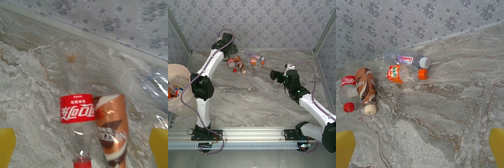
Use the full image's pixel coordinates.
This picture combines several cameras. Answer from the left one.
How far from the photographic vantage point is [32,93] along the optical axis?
27.8 centimetres

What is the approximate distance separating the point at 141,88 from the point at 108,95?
120 millimetres

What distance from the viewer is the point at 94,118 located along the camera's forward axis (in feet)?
0.770

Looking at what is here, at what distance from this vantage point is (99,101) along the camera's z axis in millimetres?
240

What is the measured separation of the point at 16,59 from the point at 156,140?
293 millimetres

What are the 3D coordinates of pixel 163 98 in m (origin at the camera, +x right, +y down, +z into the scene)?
(0.182, 0.032, 0.316)

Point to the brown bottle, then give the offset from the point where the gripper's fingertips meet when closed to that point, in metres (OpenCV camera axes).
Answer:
(111,126), offset (0.046, 0.034, 0.133)

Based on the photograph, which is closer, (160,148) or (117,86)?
(160,148)

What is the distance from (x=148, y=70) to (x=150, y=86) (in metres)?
0.038

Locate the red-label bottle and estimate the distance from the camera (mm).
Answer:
[76,112], 220 mm

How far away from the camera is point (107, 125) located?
0.747ft

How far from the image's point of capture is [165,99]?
31.6 cm

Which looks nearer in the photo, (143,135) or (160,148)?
(160,148)

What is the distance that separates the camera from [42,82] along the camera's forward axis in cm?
28.7

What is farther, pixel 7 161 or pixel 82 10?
pixel 82 10

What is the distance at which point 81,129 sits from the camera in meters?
0.274

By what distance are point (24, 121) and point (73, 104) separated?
11.2 cm

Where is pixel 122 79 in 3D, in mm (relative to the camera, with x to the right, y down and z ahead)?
(87, -11, 314)

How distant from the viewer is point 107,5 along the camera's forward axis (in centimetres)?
26.2
